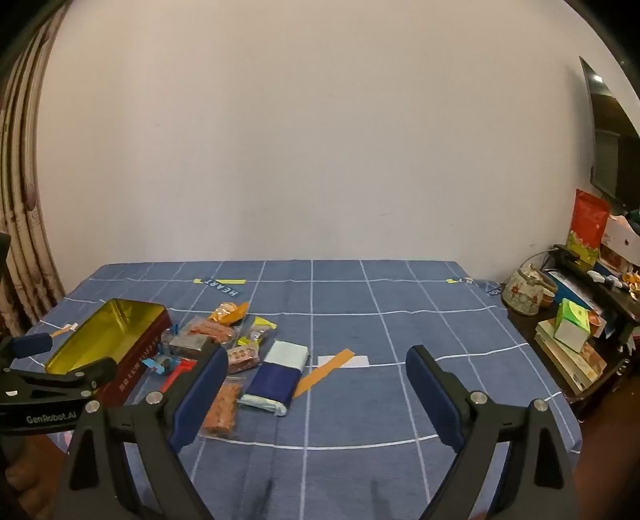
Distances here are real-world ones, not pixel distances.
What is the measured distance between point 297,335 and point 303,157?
40.7 centimetres

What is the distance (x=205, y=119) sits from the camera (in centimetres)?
48.7

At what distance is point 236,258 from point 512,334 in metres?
0.691

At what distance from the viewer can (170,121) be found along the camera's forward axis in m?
0.481

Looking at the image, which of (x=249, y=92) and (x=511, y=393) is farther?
(x=249, y=92)

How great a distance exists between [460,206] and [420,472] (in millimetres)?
632

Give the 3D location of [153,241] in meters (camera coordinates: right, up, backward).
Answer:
(-0.499, 0.111, -0.634)

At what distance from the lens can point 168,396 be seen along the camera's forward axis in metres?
0.065

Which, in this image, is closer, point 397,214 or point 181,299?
point 181,299

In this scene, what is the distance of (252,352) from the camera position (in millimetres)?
327

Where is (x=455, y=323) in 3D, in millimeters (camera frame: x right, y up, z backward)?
(262, -87, -401)

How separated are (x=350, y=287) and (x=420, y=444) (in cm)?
36.4

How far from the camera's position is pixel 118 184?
21.61 inches

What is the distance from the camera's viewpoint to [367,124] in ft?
1.632

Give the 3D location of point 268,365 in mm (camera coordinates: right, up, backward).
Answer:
(-64, -120, -313)

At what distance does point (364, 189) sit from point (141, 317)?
0.579 m

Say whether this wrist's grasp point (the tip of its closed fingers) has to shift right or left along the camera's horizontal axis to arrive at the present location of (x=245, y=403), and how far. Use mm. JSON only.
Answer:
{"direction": "left", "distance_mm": 87}

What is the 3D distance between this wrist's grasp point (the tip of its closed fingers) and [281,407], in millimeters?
176

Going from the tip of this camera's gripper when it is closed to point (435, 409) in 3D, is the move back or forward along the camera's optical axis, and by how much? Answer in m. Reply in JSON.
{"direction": "back", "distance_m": 0.056}

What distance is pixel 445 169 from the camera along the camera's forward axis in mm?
532

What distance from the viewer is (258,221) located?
611 millimetres

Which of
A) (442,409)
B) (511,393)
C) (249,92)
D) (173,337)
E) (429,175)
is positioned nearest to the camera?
(442,409)

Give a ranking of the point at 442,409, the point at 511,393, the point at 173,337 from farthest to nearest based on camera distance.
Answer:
the point at 173,337 → the point at 511,393 → the point at 442,409

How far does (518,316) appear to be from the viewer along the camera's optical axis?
506 mm

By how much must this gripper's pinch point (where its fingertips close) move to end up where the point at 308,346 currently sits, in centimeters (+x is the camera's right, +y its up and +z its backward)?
(-1.2, -7.1, -24.0)

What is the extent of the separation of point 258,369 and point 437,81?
2.460 feet

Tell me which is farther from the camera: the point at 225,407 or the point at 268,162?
the point at 268,162
